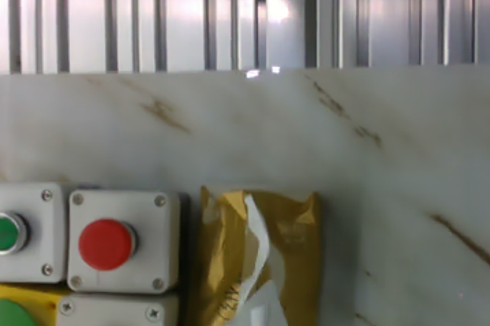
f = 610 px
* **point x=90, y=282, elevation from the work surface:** 69 mm.
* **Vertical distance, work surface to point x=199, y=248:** 29 mm.
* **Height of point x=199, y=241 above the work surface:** 29 mm.
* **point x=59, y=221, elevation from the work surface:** 69 mm.
